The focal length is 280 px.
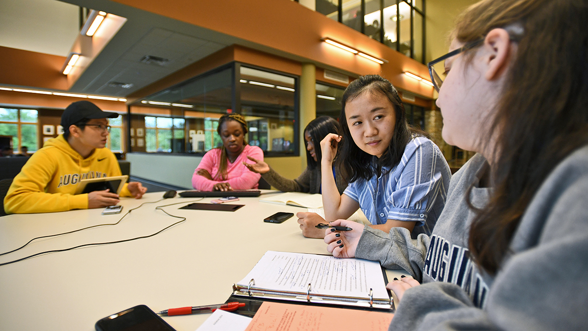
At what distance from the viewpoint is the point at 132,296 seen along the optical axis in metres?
0.64

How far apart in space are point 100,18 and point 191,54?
55.1 inches

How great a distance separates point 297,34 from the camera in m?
4.57

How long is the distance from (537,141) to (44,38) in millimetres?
9971

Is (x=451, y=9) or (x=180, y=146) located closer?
(x=180, y=146)

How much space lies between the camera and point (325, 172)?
139 centimetres

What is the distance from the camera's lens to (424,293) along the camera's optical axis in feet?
1.35

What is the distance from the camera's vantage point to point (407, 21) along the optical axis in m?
8.09

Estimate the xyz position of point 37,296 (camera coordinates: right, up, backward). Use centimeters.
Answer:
(-60, -31, -64)

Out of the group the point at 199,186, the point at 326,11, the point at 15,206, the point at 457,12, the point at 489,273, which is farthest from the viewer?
the point at 326,11

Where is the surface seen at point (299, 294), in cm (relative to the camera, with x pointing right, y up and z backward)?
(1, -29, -62)

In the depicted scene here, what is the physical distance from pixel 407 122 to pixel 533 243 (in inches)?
39.4

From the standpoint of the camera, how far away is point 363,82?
1.21 meters

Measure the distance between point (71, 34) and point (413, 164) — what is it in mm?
9541

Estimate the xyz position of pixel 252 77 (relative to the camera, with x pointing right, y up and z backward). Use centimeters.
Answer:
(-67, 142, -449)

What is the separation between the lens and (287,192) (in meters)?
2.30

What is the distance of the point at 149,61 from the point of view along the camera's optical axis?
5.09m

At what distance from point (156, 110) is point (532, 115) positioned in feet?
25.8

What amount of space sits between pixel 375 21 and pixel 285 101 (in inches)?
142

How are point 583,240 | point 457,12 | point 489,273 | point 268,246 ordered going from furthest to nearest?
point 268,246, point 457,12, point 489,273, point 583,240

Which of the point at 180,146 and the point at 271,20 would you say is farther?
the point at 180,146

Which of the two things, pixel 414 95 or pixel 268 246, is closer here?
pixel 268 246

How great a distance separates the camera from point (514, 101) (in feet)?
1.14
